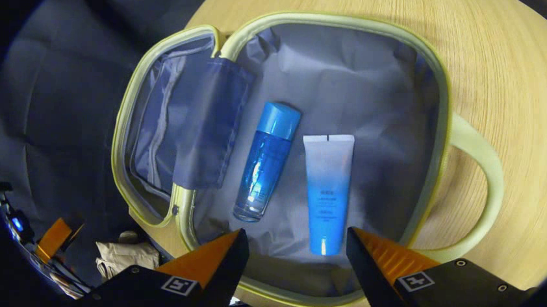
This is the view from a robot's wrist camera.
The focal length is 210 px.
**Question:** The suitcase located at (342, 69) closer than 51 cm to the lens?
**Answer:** Yes

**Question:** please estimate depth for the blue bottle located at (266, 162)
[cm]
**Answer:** 21.7 cm

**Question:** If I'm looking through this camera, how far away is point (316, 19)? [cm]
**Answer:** 16.5 cm

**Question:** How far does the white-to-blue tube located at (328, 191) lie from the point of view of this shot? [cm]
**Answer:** 19.0 cm

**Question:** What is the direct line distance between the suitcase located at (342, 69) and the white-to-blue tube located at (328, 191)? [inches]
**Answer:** 5.9 in

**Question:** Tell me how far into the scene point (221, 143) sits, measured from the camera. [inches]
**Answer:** 9.6 in

